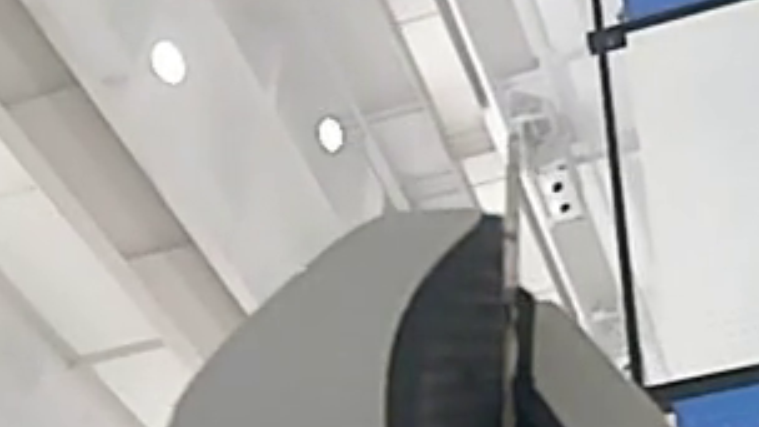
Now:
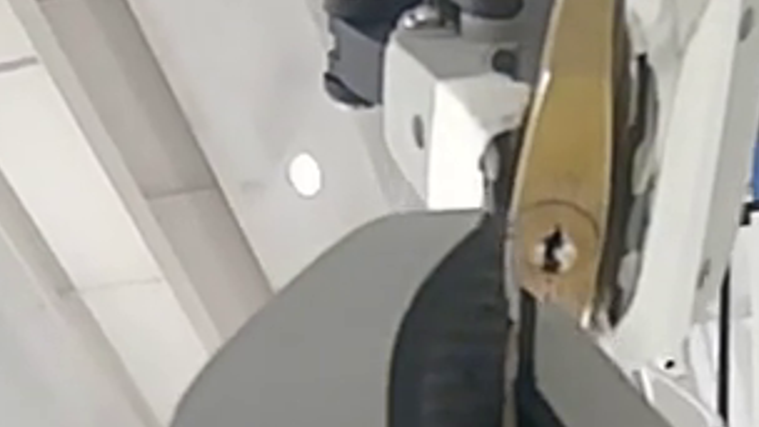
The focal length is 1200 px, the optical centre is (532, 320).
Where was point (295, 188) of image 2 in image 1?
[160, 77]
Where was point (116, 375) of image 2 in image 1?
[4, 293]
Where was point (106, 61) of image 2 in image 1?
out of view
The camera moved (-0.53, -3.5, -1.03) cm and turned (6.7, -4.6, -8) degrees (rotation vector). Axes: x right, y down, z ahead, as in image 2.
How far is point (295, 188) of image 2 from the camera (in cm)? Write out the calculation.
Match in image 1: (160, 77)
Lens distortion: small
Corrected for the turn = (160, 77) rotated by (-6.7, 4.6, 8) degrees = (295, 183)
Disparity in y = 183 - 188 = -5 px, too small to triangulate
Estimated depth ≈ 482.6 cm
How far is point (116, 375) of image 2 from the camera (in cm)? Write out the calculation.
Match in image 1: (4, 293)
Lens distortion: small
Corrected for the turn = (4, 293) rotated by (-6.7, 4.6, 8) degrees = (114, 367)
Disparity in y = 367 - 375 = -8 px, too small to triangulate
Estimated depth ≈ 408.9 cm
